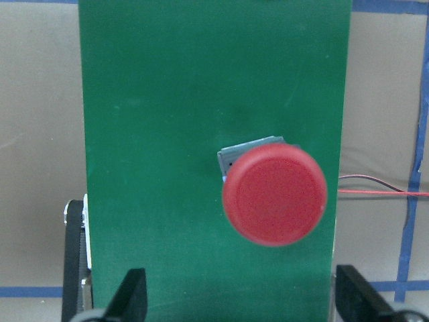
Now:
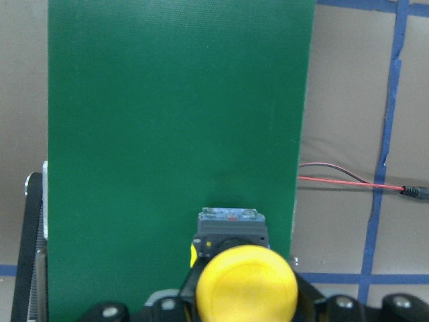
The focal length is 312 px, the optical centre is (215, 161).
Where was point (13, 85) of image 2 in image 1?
[43, 112]
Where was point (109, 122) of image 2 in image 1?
[147, 154]
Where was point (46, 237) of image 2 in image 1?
[90, 268]
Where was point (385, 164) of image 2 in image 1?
[419, 170]
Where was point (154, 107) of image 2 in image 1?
[191, 136]
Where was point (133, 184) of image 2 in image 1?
[173, 213]
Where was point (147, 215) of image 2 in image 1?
[188, 242]
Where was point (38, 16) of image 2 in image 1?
[63, 42]
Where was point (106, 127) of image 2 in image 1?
[145, 159]
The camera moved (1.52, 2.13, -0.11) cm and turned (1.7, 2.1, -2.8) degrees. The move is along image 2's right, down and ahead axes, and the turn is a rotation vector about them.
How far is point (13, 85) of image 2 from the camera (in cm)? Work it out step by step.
In image 1: (43, 112)
Lens distortion: small
Without the rotation = (43, 112) rotated by (-1.7, -2.1, 2.8) degrees = (31, 112)
Shift in y = 112 - 85 = 27 px
Pixels from centre = 112 - 161 = -49 px
Depth = (focal length × move down - pixels from centre × move ahead) / shift = (312 × 2.13 - (-49) × (-0.11)) / 27 = (664.56 - 5.39) / 27 = 659.17 / 27 = 24.4 cm
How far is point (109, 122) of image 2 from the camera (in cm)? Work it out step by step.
In image 1: (147, 154)
Lens distortion: small
Without the rotation = (147, 154) rotated by (-1.7, -2.1, 2.8) degrees = (135, 160)
Shift in y = 160 - 122 = 38 px
Pixels from centre = 160 - 161 = -1 px
Depth = (focal length × move down - pixels from centre × move ahead) / shift = (312 × 2.13 - (-1) × (-0.11)) / 38 = (664.56 - 0.11) / 38 = 664.45 / 38 = 17.5 cm
